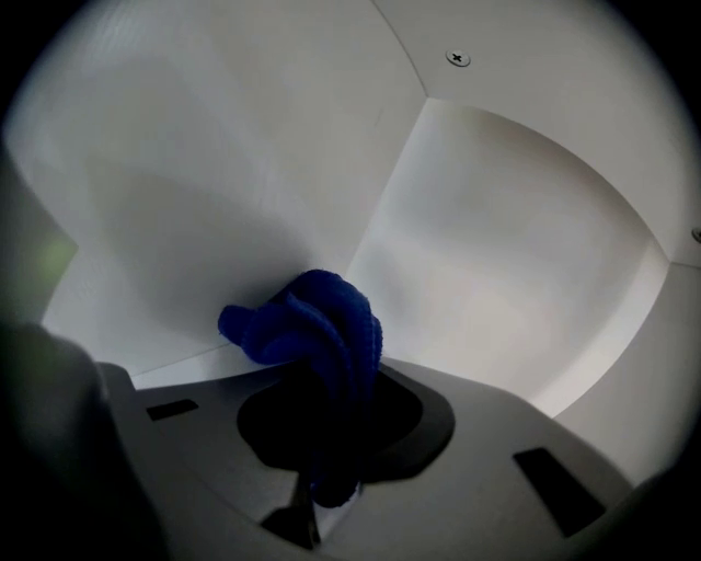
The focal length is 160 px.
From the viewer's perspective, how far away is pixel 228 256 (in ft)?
0.277

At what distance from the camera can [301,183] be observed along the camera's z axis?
0.078 meters

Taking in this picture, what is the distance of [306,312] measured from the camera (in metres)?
0.083

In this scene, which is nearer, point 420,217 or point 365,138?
point 365,138

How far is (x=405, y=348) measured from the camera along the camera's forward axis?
16.3 cm

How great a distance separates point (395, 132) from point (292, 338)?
0.527 ft

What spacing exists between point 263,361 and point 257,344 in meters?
0.011

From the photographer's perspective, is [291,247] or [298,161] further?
[291,247]

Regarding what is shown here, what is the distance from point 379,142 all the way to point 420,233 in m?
0.081

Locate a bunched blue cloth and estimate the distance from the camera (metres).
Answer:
(309, 323), 0.087 metres

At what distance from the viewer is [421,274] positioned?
0.144 metres

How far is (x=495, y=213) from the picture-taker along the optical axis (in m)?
0.105

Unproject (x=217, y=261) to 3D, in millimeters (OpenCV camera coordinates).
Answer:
(-77, -10, 80)

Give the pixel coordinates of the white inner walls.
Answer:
[197, 197]

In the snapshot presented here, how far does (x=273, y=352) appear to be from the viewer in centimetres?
8.8

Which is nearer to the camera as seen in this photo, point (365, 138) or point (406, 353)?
point (365, 138)

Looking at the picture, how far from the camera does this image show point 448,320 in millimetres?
136

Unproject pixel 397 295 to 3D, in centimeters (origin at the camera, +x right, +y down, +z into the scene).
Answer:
(4.5, 1.7, 16.0)

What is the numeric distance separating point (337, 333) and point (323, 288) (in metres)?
0.033
